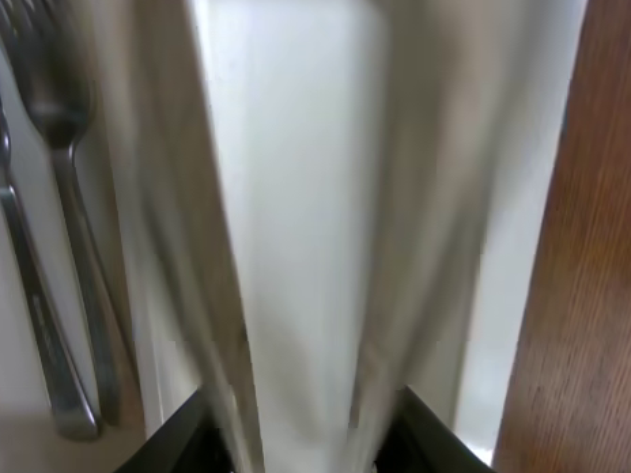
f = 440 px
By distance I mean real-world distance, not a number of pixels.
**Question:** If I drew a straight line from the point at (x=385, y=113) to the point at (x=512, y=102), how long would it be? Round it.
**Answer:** approx. 5 centimetres

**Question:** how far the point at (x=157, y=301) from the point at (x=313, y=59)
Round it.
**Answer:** approx. 11 centimetres

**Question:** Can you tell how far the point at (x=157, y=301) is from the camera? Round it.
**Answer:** approx. 18 centimetres

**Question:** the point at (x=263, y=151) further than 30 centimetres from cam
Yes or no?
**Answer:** no

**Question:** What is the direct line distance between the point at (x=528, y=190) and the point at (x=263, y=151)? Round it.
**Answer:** approx. 10 centimetres

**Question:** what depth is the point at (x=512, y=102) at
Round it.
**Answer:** approx. 16 centimetres

